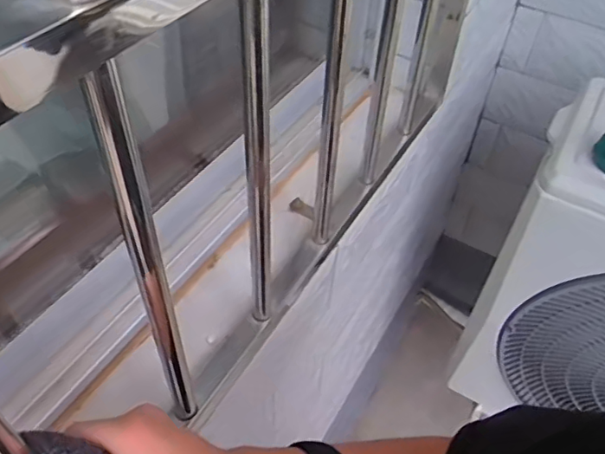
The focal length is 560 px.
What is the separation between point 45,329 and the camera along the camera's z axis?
51.1cm

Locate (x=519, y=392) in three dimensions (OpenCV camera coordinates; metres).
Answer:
(0.413, 0.315, 1.053)

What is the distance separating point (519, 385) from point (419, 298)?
65.6cm

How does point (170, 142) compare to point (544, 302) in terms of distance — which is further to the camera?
point (544, 302)

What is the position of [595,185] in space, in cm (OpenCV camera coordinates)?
(38.8, -5.4, 73.1)

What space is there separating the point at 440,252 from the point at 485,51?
2.112 ft

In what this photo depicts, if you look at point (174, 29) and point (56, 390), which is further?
point (174, 29)

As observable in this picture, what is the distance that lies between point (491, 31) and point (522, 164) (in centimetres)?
33.8

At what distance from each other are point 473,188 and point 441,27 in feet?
2.472

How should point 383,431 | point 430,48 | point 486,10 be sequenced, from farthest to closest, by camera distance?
point 383,431
point 486,10
point 430,48

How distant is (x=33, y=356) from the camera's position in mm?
506

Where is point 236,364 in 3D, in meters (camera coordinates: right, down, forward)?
(-0.068, 0.143, 0.583)

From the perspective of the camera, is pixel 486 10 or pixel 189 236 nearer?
pixel 189 236

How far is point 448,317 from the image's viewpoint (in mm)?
1698

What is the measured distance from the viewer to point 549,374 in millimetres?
981

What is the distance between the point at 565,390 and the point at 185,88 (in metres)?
0.820

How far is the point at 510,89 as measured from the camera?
124.3 cm

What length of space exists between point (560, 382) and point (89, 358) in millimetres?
804

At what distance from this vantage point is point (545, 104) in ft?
3.986

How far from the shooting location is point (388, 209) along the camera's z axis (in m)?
0.852

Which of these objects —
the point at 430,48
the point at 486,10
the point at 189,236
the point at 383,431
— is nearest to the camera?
the point at 189,236

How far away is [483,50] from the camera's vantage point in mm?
1248

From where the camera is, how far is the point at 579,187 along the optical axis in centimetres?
73.6
